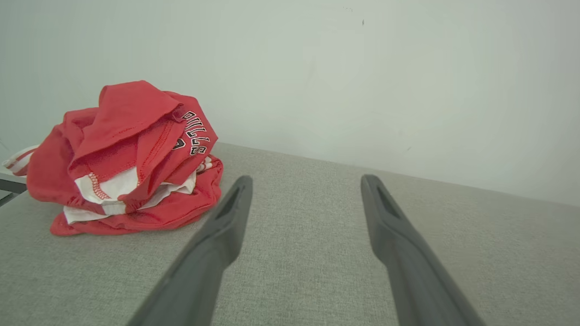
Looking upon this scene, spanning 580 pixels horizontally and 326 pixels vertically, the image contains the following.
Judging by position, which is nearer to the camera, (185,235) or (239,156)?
(185,235)

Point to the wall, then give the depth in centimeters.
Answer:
(390,66), 55.7 centimeters

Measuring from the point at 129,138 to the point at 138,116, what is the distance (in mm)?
25

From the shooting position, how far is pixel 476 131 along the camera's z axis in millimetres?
598

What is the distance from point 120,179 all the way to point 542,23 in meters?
0.776

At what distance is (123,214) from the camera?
259mm

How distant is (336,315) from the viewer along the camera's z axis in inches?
8.40

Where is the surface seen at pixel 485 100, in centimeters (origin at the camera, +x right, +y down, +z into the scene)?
(43.8, -14.1, 56.9)

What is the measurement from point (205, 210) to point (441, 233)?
0.958ft

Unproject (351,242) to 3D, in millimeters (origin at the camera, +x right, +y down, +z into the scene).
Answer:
(69, 89, 288)

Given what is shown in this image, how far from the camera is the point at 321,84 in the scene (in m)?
0.582

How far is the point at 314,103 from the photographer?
1.967ft

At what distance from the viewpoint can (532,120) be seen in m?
0.578

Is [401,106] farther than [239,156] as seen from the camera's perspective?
Yes

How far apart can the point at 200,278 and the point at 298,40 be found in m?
0.563

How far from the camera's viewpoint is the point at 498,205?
16.96 inches

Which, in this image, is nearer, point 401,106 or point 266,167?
point 266,167

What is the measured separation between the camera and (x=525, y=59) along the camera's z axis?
53.0cm
